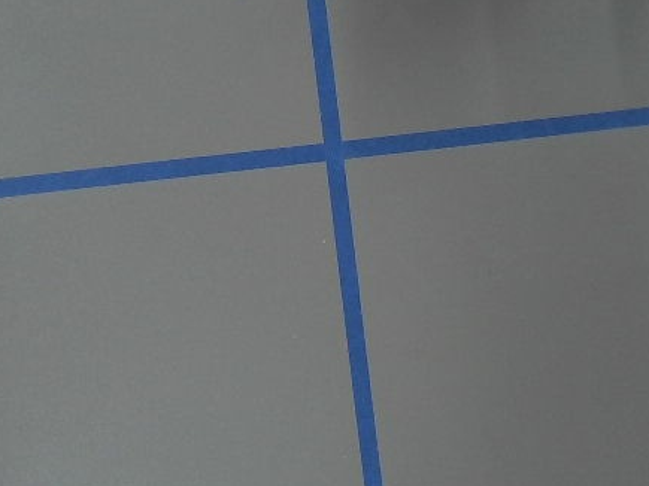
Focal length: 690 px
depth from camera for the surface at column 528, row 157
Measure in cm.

38.5 cm

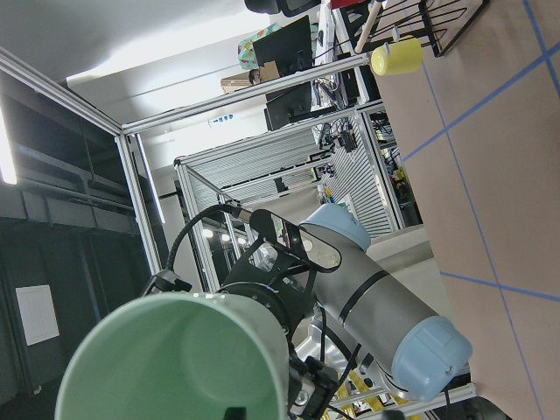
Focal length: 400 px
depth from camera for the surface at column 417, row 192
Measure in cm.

134.3 cm

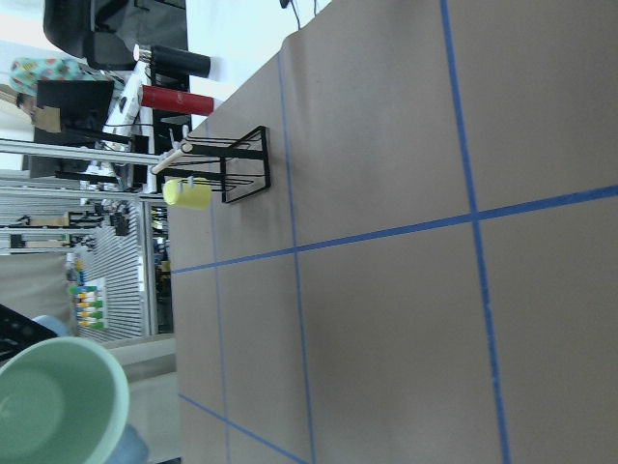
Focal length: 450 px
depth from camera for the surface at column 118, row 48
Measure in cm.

232.4 cm

